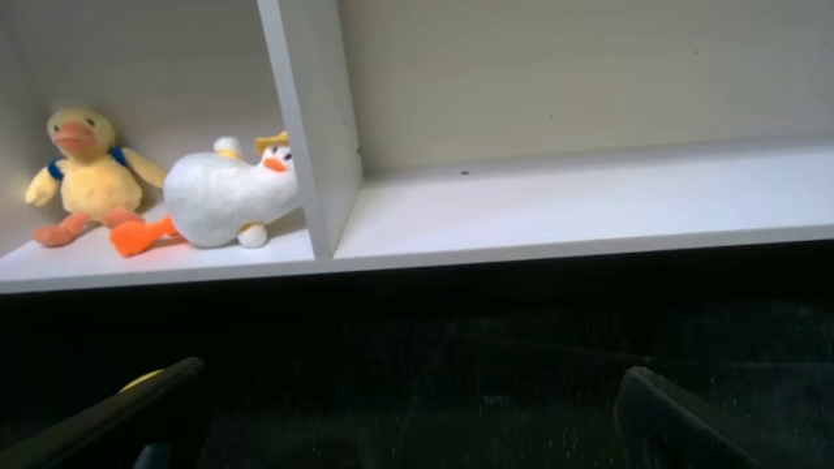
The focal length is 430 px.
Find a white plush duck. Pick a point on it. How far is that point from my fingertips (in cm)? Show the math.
Where the fingertips would meet: at (416, 369), depth ≈ 9.9 cm
White plush duck: at (230, 196), depth ≈ 32.3 cm
Forward = object depth − fingertip depth = 32.3 − 9.9 = 22.4 cm
Right of the fingertips ≈ -14.0 cm
Down from the fingertips ≈ -6.3 cm
Straight-line distance = √(forward² + right² + down²) = √(22.4² + (-14.0)² + (-6.3)²) = 27.2 cm
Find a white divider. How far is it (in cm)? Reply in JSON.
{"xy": [302, 28], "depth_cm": 28.9}
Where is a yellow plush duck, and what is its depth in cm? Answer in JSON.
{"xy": [91, 175], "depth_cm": 39.4}
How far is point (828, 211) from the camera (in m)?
0.31
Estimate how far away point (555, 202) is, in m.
0.37
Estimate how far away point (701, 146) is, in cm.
45.3
